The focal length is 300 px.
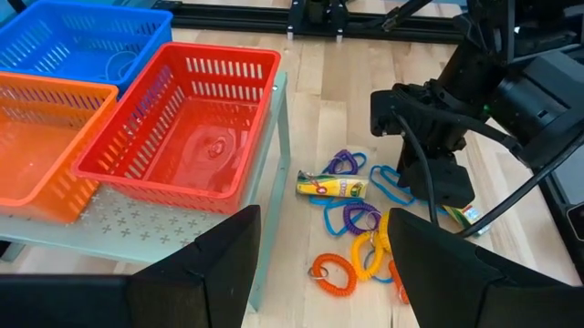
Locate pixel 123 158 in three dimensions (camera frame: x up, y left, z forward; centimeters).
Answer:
(0.6, 13.5, 23.1)

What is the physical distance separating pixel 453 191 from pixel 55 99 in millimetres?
377

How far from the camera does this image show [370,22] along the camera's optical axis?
650 mm

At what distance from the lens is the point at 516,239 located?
383mm

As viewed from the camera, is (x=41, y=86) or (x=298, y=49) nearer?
(x=41, y=86)

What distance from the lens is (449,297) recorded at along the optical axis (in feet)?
0.229

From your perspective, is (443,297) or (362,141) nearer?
(443,297)

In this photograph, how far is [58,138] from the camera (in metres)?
0.273

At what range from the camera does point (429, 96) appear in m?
0.307

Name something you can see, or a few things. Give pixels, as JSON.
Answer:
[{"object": "clear stand", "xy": [137, 214]}]

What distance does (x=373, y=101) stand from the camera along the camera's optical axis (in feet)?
1.069

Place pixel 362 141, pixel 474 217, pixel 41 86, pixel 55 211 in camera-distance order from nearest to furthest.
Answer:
1. pixel 55 211
2. pixel 41 86
3. pixel 474 217
4. pixel 362 141

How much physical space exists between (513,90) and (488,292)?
0.819 feet

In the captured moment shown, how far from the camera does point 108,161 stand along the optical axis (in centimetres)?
21.6

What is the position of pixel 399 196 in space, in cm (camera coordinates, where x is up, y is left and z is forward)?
(-4.2, -14.8, 41.8)

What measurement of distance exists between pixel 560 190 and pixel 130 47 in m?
0.604

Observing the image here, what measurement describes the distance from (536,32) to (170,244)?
12.83 inches

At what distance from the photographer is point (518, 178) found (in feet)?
1.441
